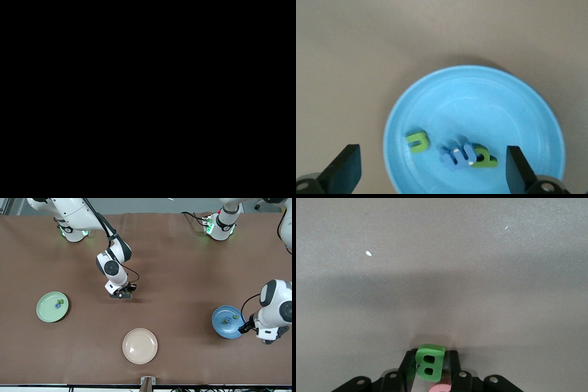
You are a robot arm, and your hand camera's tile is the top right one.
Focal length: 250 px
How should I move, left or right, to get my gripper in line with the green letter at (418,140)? left
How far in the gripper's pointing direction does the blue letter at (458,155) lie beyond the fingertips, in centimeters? 11.5 cm
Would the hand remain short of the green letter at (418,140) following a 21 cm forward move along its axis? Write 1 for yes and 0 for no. 0
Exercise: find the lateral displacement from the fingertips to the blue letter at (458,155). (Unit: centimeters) 2.1 cm right
